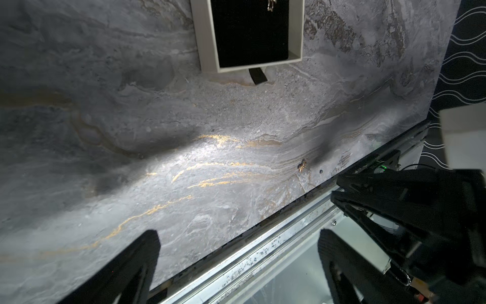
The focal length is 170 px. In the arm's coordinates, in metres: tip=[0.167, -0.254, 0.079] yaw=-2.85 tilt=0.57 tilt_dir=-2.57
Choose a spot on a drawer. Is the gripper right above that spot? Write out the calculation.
Drawer: at (207, 39)
Where the gripper would land: (198, 181)
Error right in the image: about 0.005 m
Error up in the image: about 0.102 m
Image right, in the arm's axes = (cos(yaw), sin(yaw)) = (cos(-2.85), sin(-2.85)) = (-0.958, -0.287)
Image up, in the arm's axes = (-sin(yaw), cos(yaw)) = (0.287, -0.958)
Move = error right * image right + error up * image up = 0.005 * (-0.958, -0.287) + 0.102 * (0.287, -0.958) = (0.024, -0.099) m
New position = tip + move = (0.167, -0.254) + (0.024, -0.099) = (0.191, -0.353) m
Distance to move = sqrt(0.024^2 + (-0.099)^2) = 0.102 m
Lined up (within 0.02 m)? 0.102 >= 0.02, so no
